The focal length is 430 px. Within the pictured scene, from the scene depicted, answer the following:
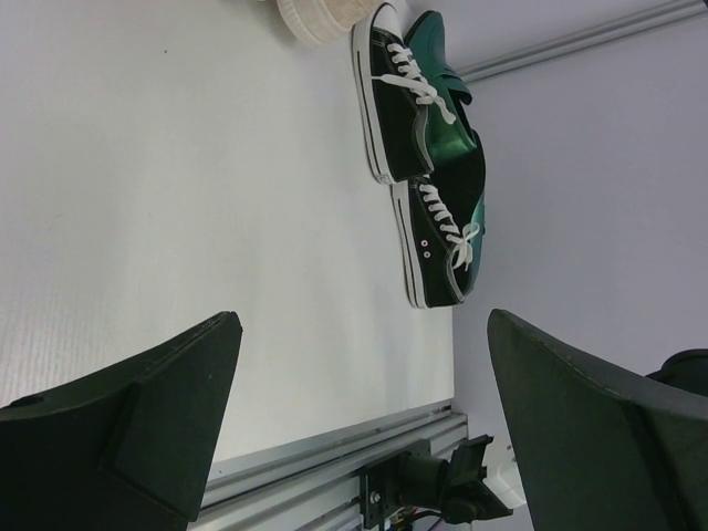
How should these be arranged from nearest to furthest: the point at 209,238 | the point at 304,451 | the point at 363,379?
the point at 209,238
the point at 304,451
the point at 363,379

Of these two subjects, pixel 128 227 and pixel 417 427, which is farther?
pixel 417 427

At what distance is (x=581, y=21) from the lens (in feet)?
2.666

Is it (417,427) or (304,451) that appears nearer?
(304,451)

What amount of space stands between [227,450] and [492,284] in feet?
2.138

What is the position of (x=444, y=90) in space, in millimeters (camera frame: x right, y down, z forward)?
(133, -277, 677)

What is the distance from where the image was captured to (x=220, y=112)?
1.216 feet

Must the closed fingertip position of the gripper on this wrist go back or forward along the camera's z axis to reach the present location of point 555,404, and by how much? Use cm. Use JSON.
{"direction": "back", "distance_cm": 5.3}

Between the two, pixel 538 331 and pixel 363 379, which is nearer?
pixel 538 331

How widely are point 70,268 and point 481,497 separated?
47.2 cm

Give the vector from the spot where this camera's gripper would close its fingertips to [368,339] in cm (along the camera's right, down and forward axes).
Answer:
(1.1, 7.5, 40.9)

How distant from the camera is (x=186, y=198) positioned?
33.4cm

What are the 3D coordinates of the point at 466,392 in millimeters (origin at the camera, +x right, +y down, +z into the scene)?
(213, 252, 863)

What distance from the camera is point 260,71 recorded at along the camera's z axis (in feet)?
1.375

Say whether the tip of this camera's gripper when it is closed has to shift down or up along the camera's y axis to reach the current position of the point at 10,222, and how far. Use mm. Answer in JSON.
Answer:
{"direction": "up", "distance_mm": 43}

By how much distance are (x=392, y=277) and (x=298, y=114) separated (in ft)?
0.876

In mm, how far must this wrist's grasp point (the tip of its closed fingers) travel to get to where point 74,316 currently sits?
204

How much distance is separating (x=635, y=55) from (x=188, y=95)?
835mm

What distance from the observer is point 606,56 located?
823 mm

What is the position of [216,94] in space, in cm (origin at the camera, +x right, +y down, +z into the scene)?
(-12.3, -14.7, 36.7)

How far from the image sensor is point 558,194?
83.2 centimetres

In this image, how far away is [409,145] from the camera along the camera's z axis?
58.1 cm

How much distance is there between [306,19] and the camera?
40.8 centimetres

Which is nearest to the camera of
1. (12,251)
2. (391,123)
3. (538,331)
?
(538,331)

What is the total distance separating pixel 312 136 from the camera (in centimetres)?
48.5

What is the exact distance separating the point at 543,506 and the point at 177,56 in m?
0.373

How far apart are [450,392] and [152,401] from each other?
0.772 meters
